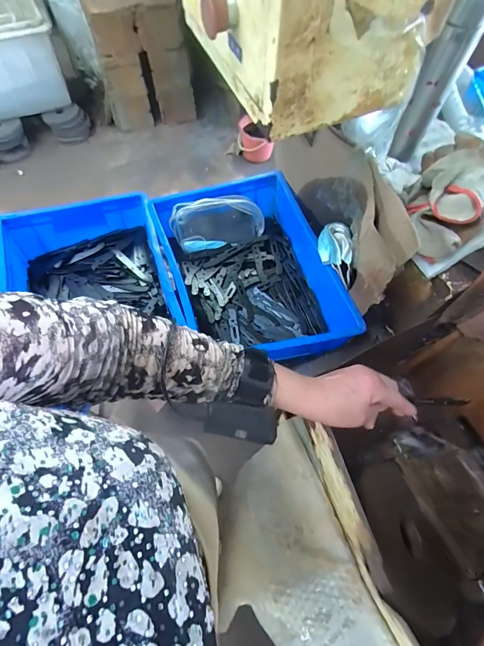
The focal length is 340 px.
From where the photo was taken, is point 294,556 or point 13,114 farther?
point 13,114

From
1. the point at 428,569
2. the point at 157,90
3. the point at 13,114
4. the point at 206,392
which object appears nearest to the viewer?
the point at 206,392

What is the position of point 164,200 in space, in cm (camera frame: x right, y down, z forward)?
(-16.7, -26.3, 72.8)

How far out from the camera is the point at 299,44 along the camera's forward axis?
0.32m

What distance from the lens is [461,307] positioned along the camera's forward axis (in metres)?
0.51

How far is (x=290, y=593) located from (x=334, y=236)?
1.877ft

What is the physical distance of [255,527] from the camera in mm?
562

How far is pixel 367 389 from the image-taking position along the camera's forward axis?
373 mm

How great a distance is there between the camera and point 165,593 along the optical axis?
0.17 meters

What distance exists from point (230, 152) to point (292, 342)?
5.517ft

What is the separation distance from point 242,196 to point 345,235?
26.3 centimetres

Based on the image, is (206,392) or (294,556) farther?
(294,556)

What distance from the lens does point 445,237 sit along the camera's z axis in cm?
46.5

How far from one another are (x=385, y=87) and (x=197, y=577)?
1.682 ft

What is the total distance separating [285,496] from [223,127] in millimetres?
2080

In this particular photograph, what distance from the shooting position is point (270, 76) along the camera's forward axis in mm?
342

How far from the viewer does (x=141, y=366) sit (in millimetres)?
303

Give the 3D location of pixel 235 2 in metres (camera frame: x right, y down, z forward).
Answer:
(-0.007, -0.344, 0.363)

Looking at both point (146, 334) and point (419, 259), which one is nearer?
point (146, 334)

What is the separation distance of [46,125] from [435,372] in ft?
7.04

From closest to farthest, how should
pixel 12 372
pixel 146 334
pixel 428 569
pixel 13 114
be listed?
pixel 12 372 → pixel 146 334 → pixel 428 569 → pixel 13 114

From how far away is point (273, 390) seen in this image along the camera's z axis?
35.4 cm

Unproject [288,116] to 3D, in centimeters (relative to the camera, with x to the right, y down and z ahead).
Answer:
(5.3, -23.4, 38.4)
